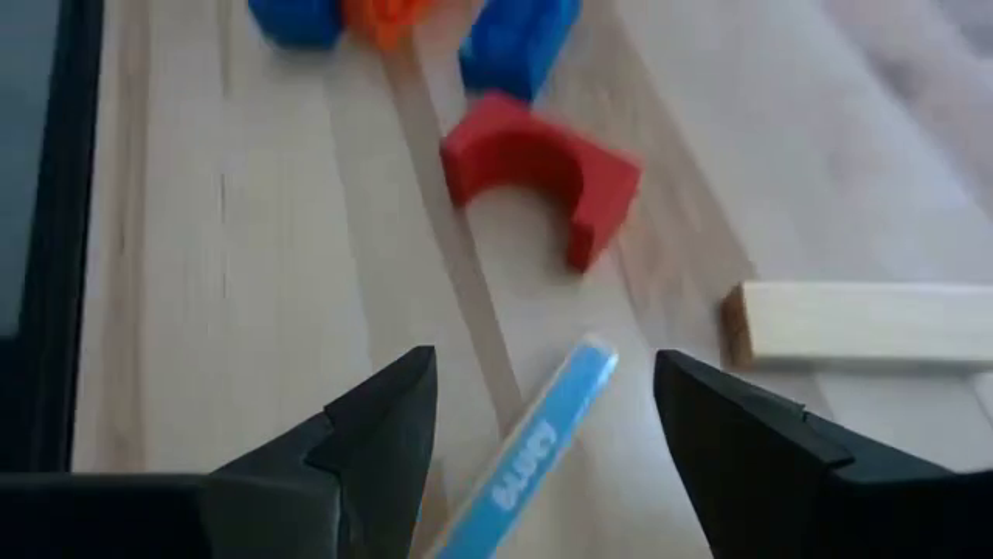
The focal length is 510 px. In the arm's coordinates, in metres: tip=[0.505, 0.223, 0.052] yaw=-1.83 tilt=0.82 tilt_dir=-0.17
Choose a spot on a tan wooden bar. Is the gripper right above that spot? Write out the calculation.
Tan wooden bar: pixel (857, 325)
Spot straight below the gripper: (551, 391)
Offset right in the image ≈ 0.087 m
Offset up in the image ≈ 0.021 m
Image right, in the arm's axes = (cos(yaw), sin(yaw)) = (cos(-1.83), sin(-1.83)) = (-0.256, -0.967)
Image up, in the arm's axes = (-sin(yaw), cos(yaw)) = (0.967, -0.256)
Move = offset right × image right + offset up × image up = 0.087 × (-0.256, -0.967) + 0.021 × (0.967, -0.256) = (-0.002, -0.090) m
Goal = tip + move = (0.505, 0.223) + (-0.002, -0.090) = (0.503, 0.133) m
Length of the move = √((-0.002)² + (-0.090)²) = 0.090 m
Lined up (within 0.02 m)? 0.090 ≥ 0.02, so no
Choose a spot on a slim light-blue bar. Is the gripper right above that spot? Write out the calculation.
Slim light-blue bar: pixel (531, 443)
Spot straight below the gripper: (551, 391)
Offset right in the image ≈ -0.005 m
Offset up in the image ≈ -0.013 m
Image right, in the arm's axes = (cos(yaw), sin(yaw)) = (cos(-1.83), sin(-1.83)) = (-0.256, -0.967)
Image up, in the arm's axes = (-sin(yaw), cos(yaw)) = (0.967, -0.256)
Move = offset right × image right + offset up × image up = -0.005 × (-0.256, -0.967) + (-0.013) × (0.967, -0.256) = (-0.011, 0.008) m
Goal = tip + move = (0.505, 0.223) + (-0.011, 0.008) = (0.494, 0.231) m
Length of the move = √((-0.011)² + 0.008²) = 0.014 m
Lined up (within 0.02 m)? 0.014 < 0.02, so yes
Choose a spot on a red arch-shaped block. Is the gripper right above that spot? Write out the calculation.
Red arch-shaped block: pixel (546, 168)
Spot straight below the gripper: (551, 391)
Offset right in the image ≈ 0.001 m
Offset up in the image ≈ 0.079 m
Image right, in the arm's axes = (cos(yaw), sin(yaw)) = (cos(-1.83), sin(-1.83)) = (-0.256, -0.967)
Image up, in the arm's axes = (-sin(yaw), cos(yaw)) = (0.967, -0.256)
Move = offset right × image right + offset up × image up = 0.001 × (-0.256, -0.967) + 0.079 × (0.967, -0.256) = (0.076, -0.021) m
Goal = tip + move = (0.505, 0.223) + (0.076, -0.021) = (0.581, 0.202) m
Length of the move = √(0.076² + (-0.021)²) = 0.079 m
Lined up (within 0.02 m)? 0.079 ≥ 0.02, so no
